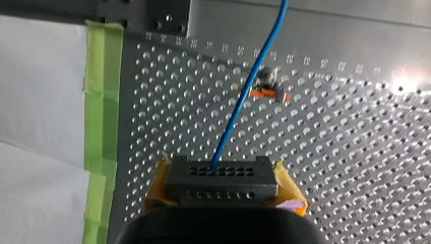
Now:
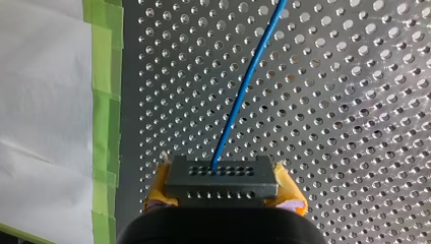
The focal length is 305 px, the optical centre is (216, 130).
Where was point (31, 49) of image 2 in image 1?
[33, 185]
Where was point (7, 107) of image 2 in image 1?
[2, 227]
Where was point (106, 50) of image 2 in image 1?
[99, 190]
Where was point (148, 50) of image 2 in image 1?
[134, 192]
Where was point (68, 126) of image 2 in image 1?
out of view
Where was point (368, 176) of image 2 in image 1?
out of view
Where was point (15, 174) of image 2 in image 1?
out of view
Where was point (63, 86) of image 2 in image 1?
[58, 215]
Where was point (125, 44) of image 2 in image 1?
[116, 187]
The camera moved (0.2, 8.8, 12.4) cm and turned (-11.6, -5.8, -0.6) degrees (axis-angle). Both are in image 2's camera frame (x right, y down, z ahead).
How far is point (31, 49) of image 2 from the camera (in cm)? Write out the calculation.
In image 1: (33, 185)
Lens distortion: small
Corrected for the turn = (33, 185) rotated by (11.6, 5.8, 0.6) degrees = (75, 120)
Shift in y = 120 - 49 = 71 px
Pixels from centre = 120 - 130 = -10 px
Depth = (focal length * move down - pixels from centre * move ahead) / shift = (305 * 8.8 - (-10) * 12.4) / 71 = (2684 - (-124)) / 71 = 2808 / 71 = 39.5 cm
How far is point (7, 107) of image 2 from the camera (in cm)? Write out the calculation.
In image 1: (2, 227)
Lens distortion: small
Corrected for the turn = (2, 227) rotated by (11.6, 5.8, 0.6) degrees = (52, 157)
Shift in y = 157 - 107 = 50 px
Pixels from centre = 157 - 130 = 27 px
Depth = (focal length * move down - pixels from centre * move ahead) / shift = (305 * 8.8 - 27 * 12.4) / 50 = (2684 - 334.8) / 50 = 2349.2 / 50 = 47.0 cm
